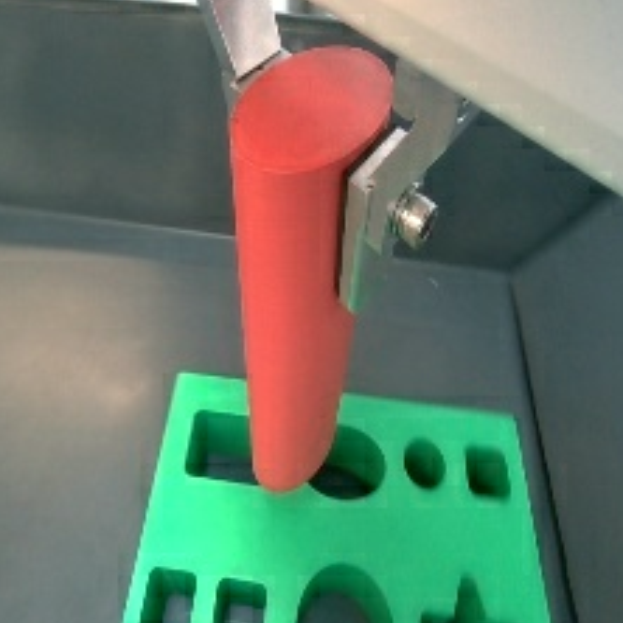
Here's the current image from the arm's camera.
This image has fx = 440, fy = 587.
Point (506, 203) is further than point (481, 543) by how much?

about 13.8 cm

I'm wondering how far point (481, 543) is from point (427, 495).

about 3.5 cm

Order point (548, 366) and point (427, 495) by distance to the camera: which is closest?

point (427, 495)

